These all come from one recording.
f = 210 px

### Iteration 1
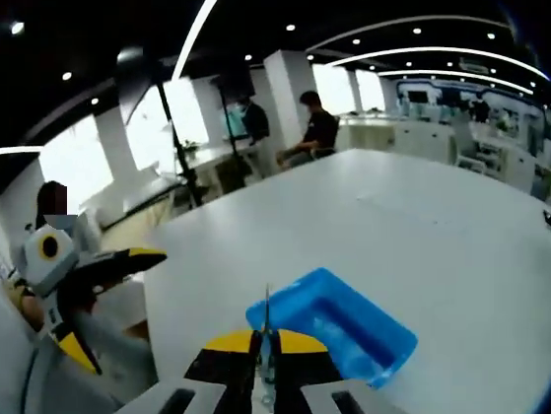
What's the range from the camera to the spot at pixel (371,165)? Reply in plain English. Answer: Looks like 32.1 in.

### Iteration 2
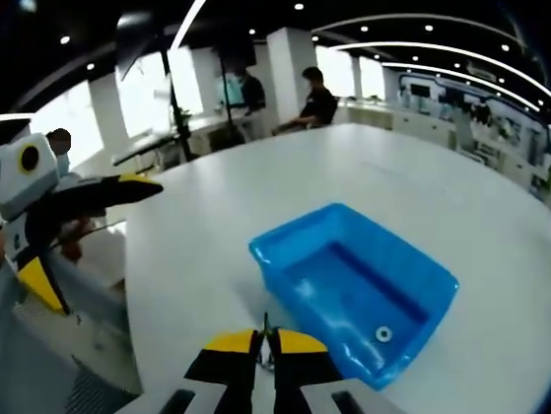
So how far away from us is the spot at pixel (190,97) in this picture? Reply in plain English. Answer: Approximately 129.6 in.
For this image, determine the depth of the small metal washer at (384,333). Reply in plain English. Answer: Estimated at 5.6 in.
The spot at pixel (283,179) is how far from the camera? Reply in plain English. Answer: About 17.8 in from the camera.
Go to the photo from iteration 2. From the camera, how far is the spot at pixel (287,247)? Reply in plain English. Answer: The camera is 8.6 in from the spot at pixel (287,247).
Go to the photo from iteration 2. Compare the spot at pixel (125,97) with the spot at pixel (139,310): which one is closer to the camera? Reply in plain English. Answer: The spot at pixel (139,310), I think.

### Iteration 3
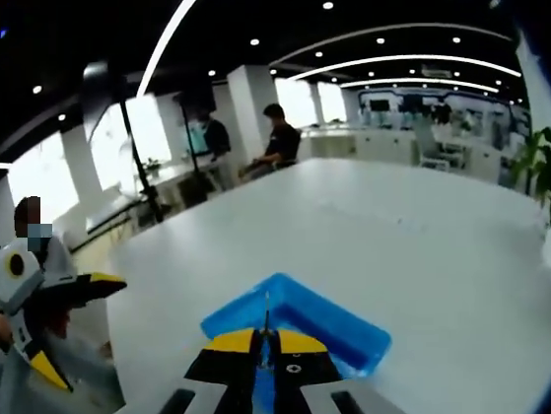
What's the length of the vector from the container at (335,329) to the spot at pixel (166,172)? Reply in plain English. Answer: Around 113.9 in, point to point.
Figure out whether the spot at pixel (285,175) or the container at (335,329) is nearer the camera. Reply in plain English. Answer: The container at (335,329) is closer to the camera.
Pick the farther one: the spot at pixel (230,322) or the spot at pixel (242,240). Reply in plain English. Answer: the spot at pixel (242,240)
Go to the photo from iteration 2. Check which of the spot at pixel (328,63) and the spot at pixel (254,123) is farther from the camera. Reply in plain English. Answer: Probably the spot at pixel (328,63).
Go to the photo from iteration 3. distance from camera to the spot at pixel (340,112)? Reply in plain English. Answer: Approximately 221.6 in.
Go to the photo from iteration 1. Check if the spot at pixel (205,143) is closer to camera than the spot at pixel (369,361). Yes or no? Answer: no
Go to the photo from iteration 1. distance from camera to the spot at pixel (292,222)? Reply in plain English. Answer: Roughly 20.2 in.
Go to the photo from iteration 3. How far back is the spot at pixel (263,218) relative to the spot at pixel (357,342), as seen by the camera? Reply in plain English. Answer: That's about 15.2 in.
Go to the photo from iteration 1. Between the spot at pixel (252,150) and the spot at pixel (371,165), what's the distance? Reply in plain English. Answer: I get 60.8 in.
